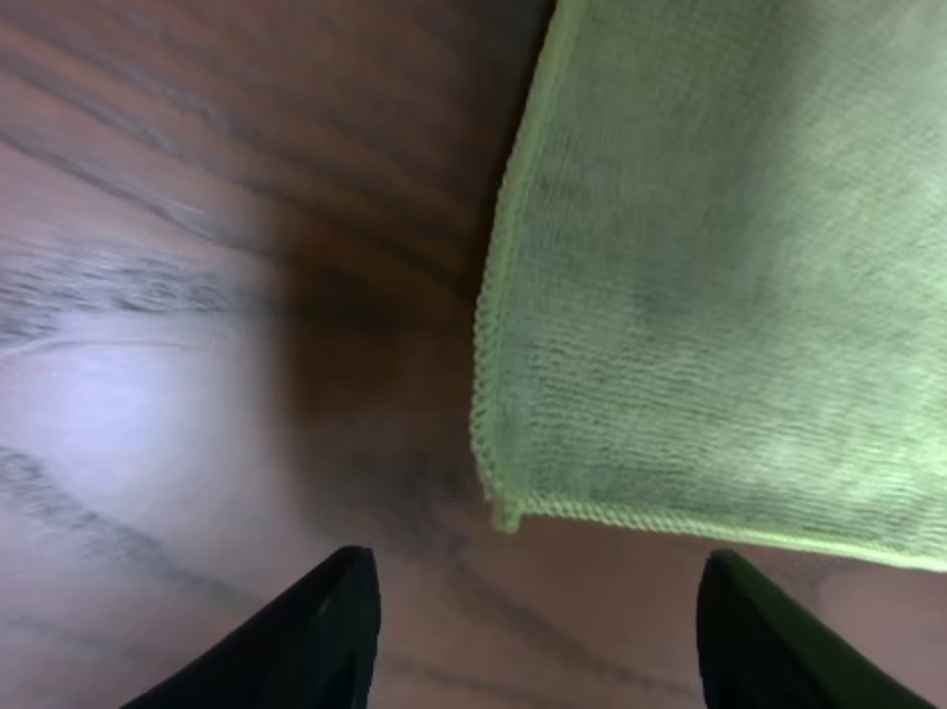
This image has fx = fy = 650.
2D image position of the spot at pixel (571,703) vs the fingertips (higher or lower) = lower
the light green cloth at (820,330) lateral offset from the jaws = right 6.8 centimetres
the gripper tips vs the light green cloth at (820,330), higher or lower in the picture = lower
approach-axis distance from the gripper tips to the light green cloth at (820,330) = 6.7 centimetres
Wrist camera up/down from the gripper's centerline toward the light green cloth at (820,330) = up
